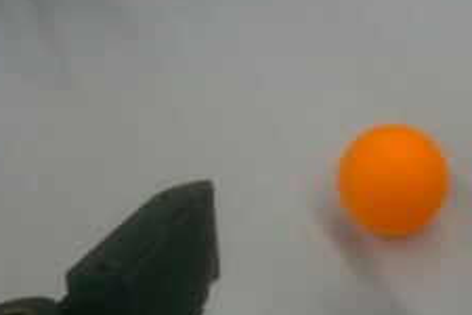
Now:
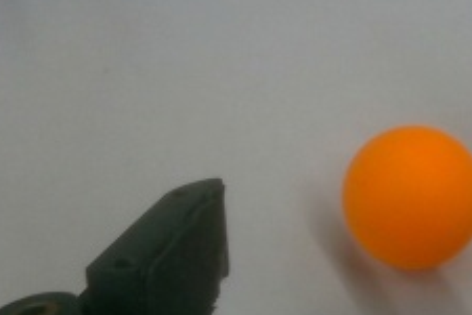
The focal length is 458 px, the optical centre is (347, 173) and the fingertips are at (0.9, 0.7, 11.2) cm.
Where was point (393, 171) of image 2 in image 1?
[376, 157]
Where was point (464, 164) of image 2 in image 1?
[431, 153]
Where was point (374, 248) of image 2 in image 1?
[365, 220]
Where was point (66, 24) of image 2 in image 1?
[99, 64]
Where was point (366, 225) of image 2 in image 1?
[357, 200]
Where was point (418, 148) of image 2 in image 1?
[395, 140]
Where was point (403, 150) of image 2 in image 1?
[383, 142]
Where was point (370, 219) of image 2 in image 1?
[360, 195]
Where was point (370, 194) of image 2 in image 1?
[359, 175]
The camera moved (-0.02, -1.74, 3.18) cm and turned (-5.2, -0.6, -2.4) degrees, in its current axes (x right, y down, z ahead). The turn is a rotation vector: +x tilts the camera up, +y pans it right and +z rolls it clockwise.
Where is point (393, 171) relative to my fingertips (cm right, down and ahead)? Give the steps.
Same point in image 1: (376, 157)
Lens distortion: small
Without the rotation = (376, 157) rotated by (5.2, 0.6, 2.4) degrees = (383, 116)
Parallax in y = 116 - 171 = -55 px
Pixels from centre = 116 - 173 = -57 px
Depth = (focal length * move down - pixels from centre * move ahead) / parallax = (458 * (-1.74) - (-57) * 3.18) / (-55) = (-796.92 - (-181.26)) / (-55) = -615.66 / (-55) = 11.2 cm
Right of the camera = (x - centre x) * depth / focal length = (393 - 347) * 11.2 / 458 = 1.1 cm
Down from the camera = (y - centre y) * depth / focal length = (171 - 173) * 11.2 / 458 = 0.0 cm
From the fingertips = (right, down, depth) - fingertips = (1.1, 0.0, 11.2) - (0.9, 0.7, 11.2) = (0.2, -0.7, 0.0) cm
Between the fingers? yes
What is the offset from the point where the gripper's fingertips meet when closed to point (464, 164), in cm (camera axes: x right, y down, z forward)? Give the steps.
Same point in image 1: (431, 153)
Lens distortion: small
Without the rotation = (431, 153) rotated by (5.2, 0.6, 2.4) degrees = (438, 115)
Parallax in y = 115 - 164 = -49 px
Pixels from centre = 115 - 173 = -58 px
Depth = (focal length * move down - pixels from centre * move ahead) / parallax = (458 * (-1.74) - (-58) * 3.18) / (-49) = (-796.92 - (-184.44)) / (-49) = -612.48 / (-49) = 12.5 cm
Right of the camera = (x - centre x) * depth / focal length = (464 - 347) * 12.5 / 458 = 3.2 cm
Down from the camera = (y - centre y) * depth / focal length = (164 - 173) * 12.5 / 458 = -0.2 cm
From the fingertips = (right, down, depth) - fingertips = (3.2, -0.2, 12.5) - (0.9, 0.7, 11.2) = (2.3, -0.9, 1.3) cm
Between the fingers? maybe
